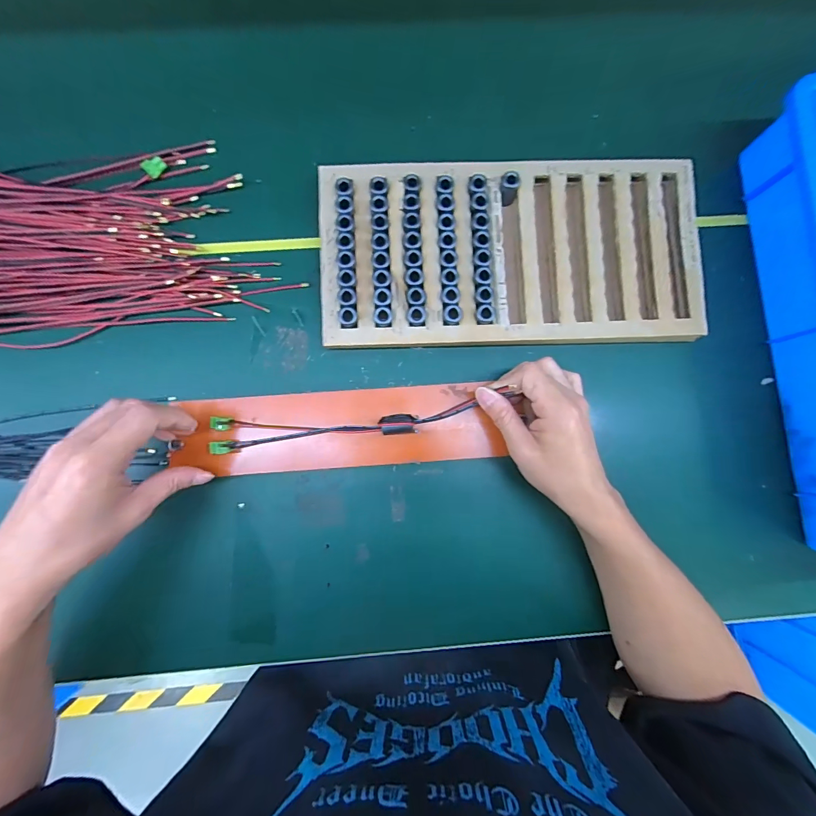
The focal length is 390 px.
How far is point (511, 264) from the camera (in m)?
0.364
